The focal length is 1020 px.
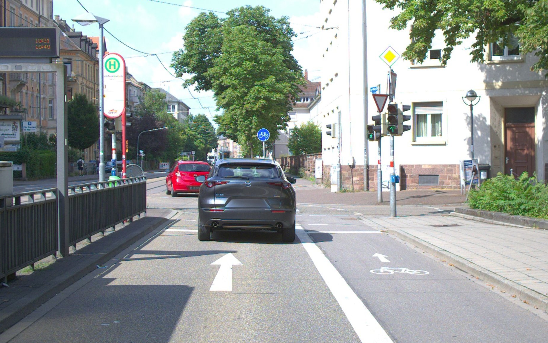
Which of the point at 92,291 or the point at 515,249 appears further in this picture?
the point at 515,249

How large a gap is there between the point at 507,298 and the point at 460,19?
21.6 m

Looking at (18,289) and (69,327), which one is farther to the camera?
(18,289)

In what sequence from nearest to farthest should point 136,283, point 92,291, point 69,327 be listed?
point 69,327, point 92,291, point 136,283

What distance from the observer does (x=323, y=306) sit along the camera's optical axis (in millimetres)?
10529

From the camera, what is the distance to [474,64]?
39.2 meters

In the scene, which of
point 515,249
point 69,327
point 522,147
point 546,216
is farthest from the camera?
point 522,147

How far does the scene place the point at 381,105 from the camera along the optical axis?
133 ft

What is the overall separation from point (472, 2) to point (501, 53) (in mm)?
8052

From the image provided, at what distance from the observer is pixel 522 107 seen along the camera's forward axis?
39.0 metres

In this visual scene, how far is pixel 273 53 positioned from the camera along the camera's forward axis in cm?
7005

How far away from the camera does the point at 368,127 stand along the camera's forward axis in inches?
1603

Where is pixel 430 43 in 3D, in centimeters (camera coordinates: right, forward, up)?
(512, 3345, 413)

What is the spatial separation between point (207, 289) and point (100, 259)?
10.1 feet

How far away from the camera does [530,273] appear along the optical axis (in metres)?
13.0

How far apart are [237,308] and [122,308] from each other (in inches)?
46.0

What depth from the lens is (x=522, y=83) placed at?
38.4 m

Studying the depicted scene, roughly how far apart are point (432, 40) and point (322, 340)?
26.0 m

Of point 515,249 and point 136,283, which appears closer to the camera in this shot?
point 136,283

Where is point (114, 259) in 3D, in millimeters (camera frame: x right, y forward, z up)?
(-2323, 14857, -1264)

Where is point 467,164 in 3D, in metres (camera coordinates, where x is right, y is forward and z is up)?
(7.45, 39.38, 0.28)

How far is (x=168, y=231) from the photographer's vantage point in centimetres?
2127

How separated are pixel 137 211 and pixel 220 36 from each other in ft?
188
